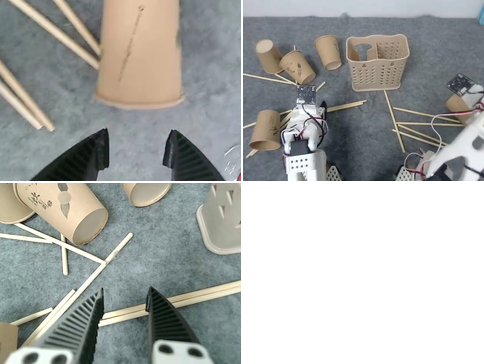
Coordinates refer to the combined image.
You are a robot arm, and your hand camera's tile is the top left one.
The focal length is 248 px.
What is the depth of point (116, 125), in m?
0.256
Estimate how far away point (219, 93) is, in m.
0.292
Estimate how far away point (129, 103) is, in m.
0.175
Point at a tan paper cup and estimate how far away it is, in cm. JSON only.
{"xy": [139, 42], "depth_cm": 16.8}
